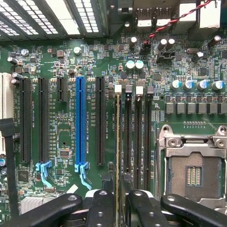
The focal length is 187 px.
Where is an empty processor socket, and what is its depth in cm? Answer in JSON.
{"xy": [194, 175], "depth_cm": 18.6}
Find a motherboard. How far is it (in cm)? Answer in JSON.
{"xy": [61, 60], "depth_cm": 19.9}
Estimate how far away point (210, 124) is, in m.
0.186
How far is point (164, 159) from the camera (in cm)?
18.9
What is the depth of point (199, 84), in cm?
18.0
